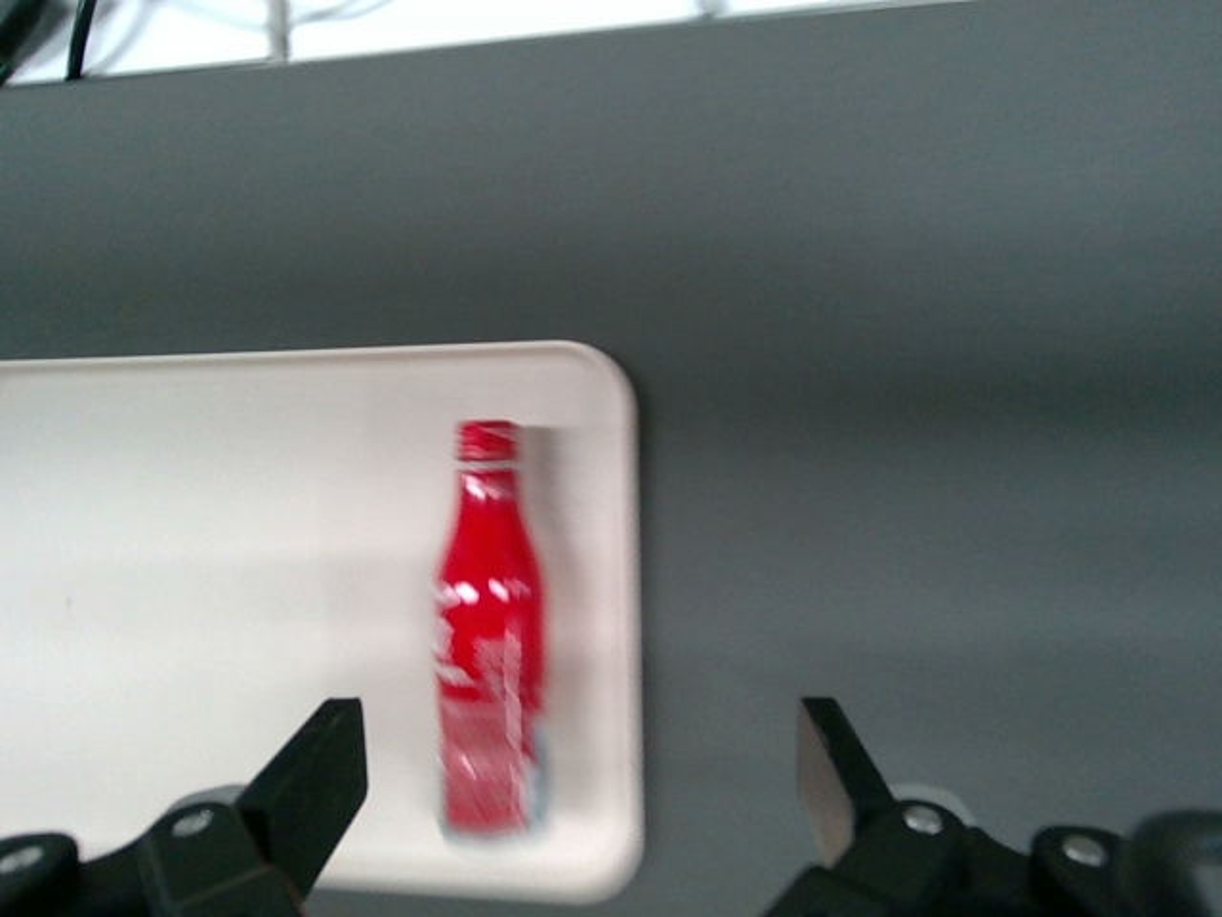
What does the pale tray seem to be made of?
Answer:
Plastic, it seems
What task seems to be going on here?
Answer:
Picking up or placing a bottle
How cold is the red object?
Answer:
I can't tell its temperature from a photo.
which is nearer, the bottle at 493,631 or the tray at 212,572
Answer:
the bottle
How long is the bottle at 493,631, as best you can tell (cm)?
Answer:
19.0 cm
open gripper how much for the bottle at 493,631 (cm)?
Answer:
4.7 cm
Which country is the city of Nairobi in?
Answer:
Nairobi is in Kenya.
